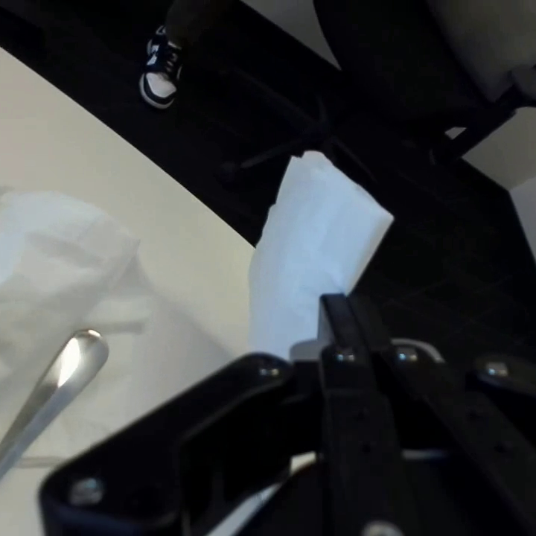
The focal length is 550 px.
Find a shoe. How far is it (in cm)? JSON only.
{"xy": [164, 64], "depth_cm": 156.5}
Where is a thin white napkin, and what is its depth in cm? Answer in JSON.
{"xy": [326, 224], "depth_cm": 17.2}
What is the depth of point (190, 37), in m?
1.556
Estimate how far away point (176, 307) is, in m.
0.287
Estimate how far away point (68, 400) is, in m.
0.226
